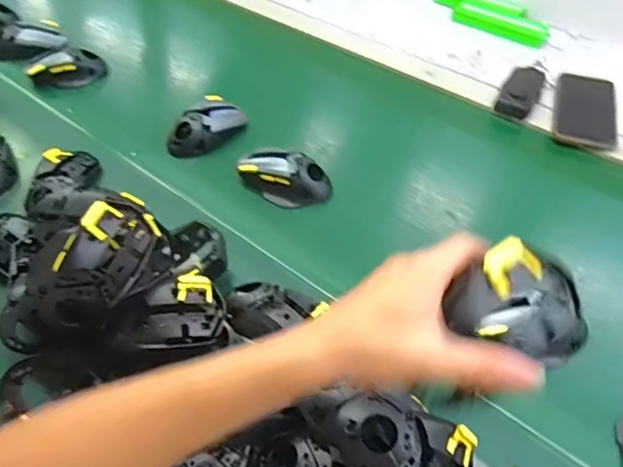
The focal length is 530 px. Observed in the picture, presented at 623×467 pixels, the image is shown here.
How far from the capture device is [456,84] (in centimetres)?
79.1

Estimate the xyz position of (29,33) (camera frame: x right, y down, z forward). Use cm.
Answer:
(-44.3, -31.5, 81.4)

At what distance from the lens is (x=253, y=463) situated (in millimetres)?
422

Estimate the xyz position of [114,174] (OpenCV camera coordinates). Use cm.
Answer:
(-24.9, -7.4, 65.7)

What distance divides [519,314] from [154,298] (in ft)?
0.977

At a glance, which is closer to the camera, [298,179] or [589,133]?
[298,179]

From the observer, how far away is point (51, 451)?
276 mm

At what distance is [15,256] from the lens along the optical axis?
51.4 cm

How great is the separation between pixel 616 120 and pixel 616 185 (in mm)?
120

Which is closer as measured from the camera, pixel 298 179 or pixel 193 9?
pixel 298 179

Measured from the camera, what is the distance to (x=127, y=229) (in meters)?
0.450

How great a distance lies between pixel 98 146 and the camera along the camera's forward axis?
2.144 ft

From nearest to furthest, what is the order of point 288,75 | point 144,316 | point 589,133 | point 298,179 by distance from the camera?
point 144,316 < point 298,179 < point 589,133 < point 288,75

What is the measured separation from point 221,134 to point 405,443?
0.462m

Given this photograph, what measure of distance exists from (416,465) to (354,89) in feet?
4.283

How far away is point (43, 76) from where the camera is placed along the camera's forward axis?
0.745 m

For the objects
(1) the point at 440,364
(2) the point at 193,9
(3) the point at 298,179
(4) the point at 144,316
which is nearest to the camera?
(1) the point at 440,364

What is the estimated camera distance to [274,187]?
64.4 centimetres

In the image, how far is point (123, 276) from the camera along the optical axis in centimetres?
43.8

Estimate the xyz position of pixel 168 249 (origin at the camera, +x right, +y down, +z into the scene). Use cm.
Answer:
(-14.3, 1.6, 52.0)

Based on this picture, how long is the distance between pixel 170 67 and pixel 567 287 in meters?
1.122

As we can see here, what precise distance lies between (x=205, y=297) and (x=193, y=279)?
0.019m

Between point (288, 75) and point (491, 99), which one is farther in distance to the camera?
point (288, 75)
